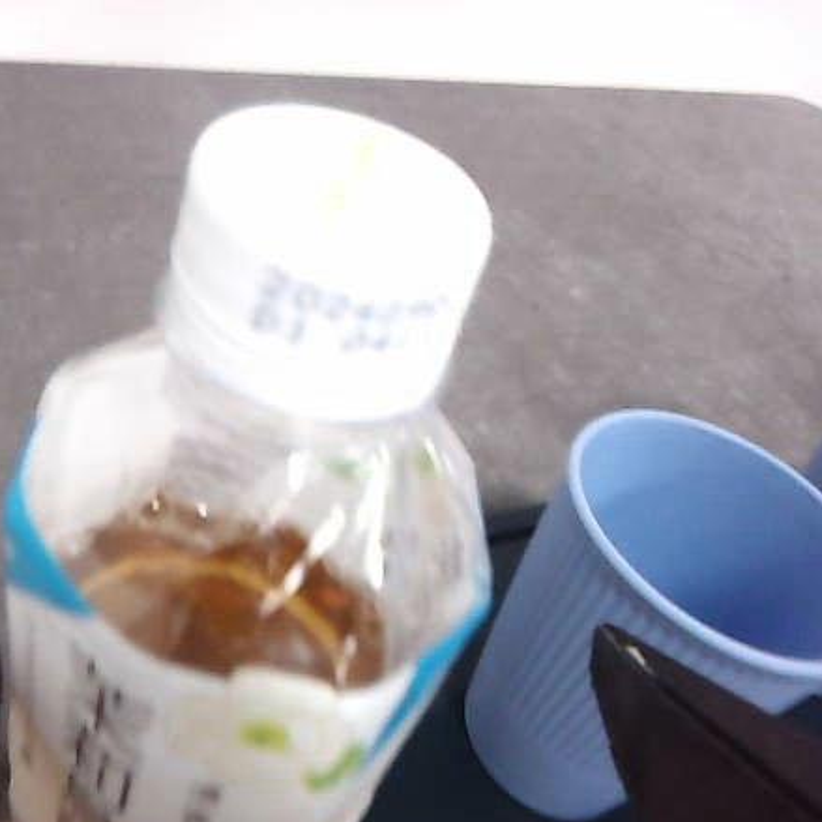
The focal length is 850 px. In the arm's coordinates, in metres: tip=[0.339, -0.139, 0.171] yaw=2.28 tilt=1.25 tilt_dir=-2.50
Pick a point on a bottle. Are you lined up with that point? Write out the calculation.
Bottle: pixel (249, 618)
Where the gripper would land if lowered straight down: (305, 654)
Offset right in the picture ≈ -0.011 m
Offset up in the picture ≈ -0.017 m, after correcting for the viewing angle (in raw pixels, the point is above the landing spot)
Picture right, in the arm's axes = (cos(yaw), sin(yaw)) = (cos(2.28), sin(2.28)) = (-0.651, 0.759)
Picture up, in the arm's axes = (-sin(yaw), cos(yaw)) = (-0.759, -0.651)
Move = offset right × picture right + offset up × picture up = -0.011 × (-0.651, 0.759) + (-0.017) × (-0.759, -0.651) = (0.020, 0.003) m
Goal = tip + move = (0.339, -0.139) + (0.020, 0.003) = (0.359, -0.136) m
Length of the move = √(0.020² + 0.003²) = 0.02022 m
Lined up (within 0.02 m)? 0.02022 ≥ 0.02, so no
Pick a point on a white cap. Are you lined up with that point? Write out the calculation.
White cap: pixel (332, 253)
Where the gripper would land if lowered straight down: (305, 654)
Offset right in the picture ≈ -0.010 m, after correcting for the viewing angle (in raw pixels, the point is right of the landing spot)
Offset up in the picture ≈ -0.009 m, after correcting for the viewing angle (in raw pixels, the point is above the landing spot)
Picture right, in the arm's axes = (cos(yaw), sin(yaw)) = (cos(2.28), sin(2.28)) = (-0.651, 0.759)
Picture up, in the arm's axes = (-sin(yaw), cos(yaw)) = (-0.759, -0.651)
Move = offset right × picture right + offset up × picture up = -0.010 × (-0.651, 0.759) + (-0.009) × (-0.759, -0.651) = (0.013, -0.002) m
Goal = tip + move = (0.339, -0.139) + (0.013, -0.002) = (0.352, -0.141) m
Length of the move = √(0.013² + (-0.002)²) = 0.013 m
Lined up (within 0.02 m)? 0.013 < 0.02, so yes
